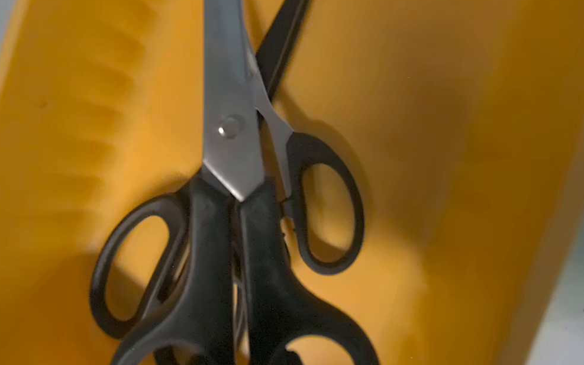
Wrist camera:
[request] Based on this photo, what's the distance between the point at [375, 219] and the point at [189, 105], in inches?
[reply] 3 in.
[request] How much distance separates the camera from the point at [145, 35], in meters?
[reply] 0.16 m.
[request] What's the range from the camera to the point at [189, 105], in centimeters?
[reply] 17 cm.
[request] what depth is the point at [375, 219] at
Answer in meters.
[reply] 0.16 m.
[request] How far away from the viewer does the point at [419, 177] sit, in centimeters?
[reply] 16 cm.
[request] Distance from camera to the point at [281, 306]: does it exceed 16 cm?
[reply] No.
